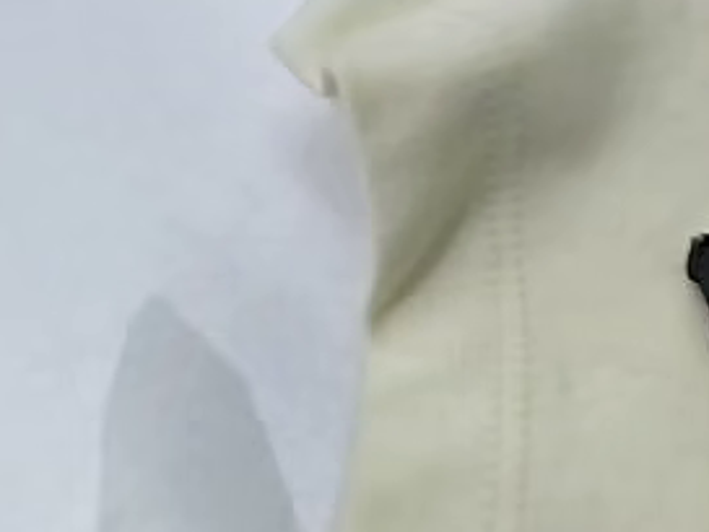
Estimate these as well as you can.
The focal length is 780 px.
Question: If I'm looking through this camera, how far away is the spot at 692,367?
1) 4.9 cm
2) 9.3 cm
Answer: 2) 9.3 cm

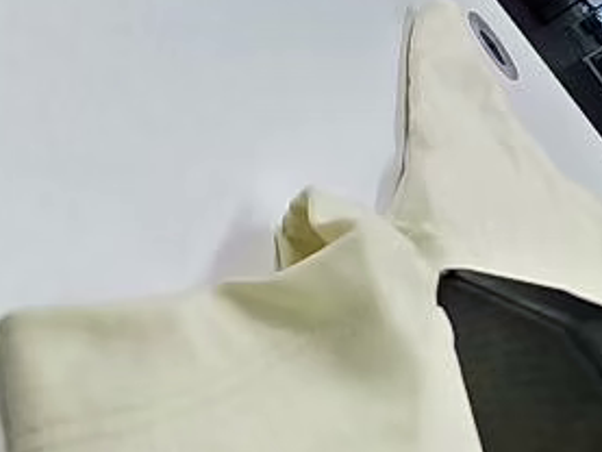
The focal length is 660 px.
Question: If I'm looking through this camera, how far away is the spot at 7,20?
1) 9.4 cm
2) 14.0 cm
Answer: 2) 14.0 cm

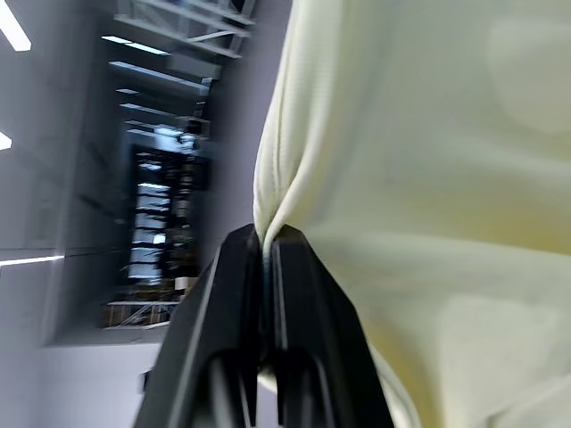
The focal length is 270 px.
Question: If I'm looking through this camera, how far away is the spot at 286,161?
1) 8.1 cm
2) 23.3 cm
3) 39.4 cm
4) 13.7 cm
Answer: 1) 8.1 cm

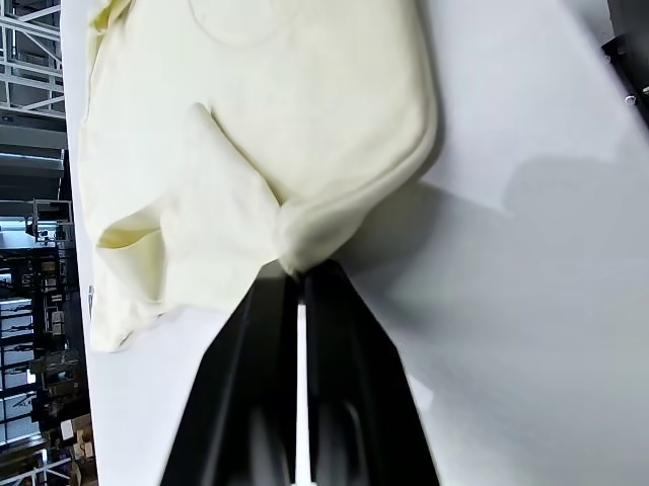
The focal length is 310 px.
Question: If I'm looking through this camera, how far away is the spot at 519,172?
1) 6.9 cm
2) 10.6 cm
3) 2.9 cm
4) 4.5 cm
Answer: 1) 6.9 cm

